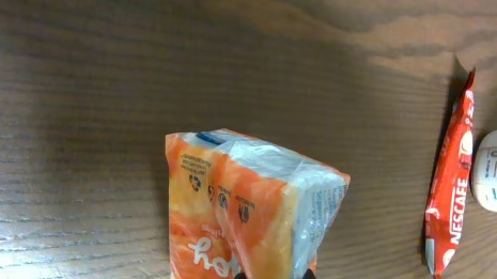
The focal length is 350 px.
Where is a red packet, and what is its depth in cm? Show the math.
Position in the image: (449, 190)
Endpoints: (433, 275), (472, 70)
Span in pixels = √((472 - 433)² + (275 - 70)²) = 209 px
Physical span ≈ 14.2 cm
Depth = focal length × physical span / span in pixels = 350 × 14.2 / 209 = 23.8 cm
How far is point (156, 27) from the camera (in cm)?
13.7
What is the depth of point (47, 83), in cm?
12.0
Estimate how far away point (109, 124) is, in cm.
13.1
